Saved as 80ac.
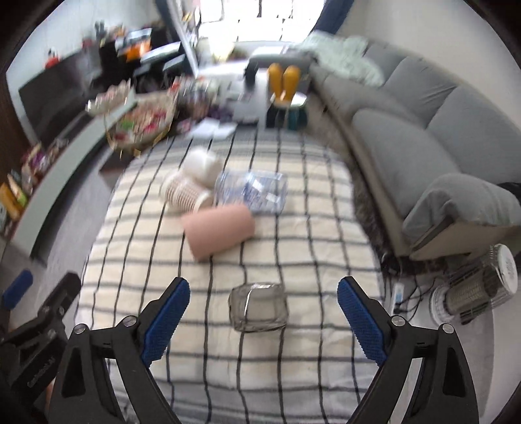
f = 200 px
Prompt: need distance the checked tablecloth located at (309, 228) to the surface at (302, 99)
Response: 126.3 centimeters

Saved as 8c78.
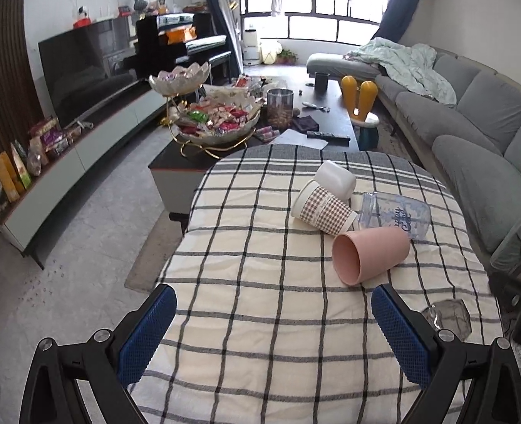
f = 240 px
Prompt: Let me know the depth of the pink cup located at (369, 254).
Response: 27.2 centimeters

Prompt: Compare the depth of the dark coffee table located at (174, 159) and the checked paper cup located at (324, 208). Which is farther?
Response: the dark coffee table

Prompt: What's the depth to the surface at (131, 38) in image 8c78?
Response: 158.0 centimeters

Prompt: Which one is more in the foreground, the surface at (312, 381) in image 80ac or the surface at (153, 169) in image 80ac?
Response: the surface at (312, 381) in image 80ac

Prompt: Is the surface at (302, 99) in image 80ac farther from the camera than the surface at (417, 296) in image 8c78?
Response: yep

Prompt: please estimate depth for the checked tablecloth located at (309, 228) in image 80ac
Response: 35.2 centimeters

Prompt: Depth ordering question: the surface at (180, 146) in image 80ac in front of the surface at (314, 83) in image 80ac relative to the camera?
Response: yep

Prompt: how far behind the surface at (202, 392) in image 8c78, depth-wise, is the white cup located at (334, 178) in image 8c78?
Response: 18.0 centimeters

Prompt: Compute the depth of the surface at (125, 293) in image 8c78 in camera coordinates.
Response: 82.5 centimeters

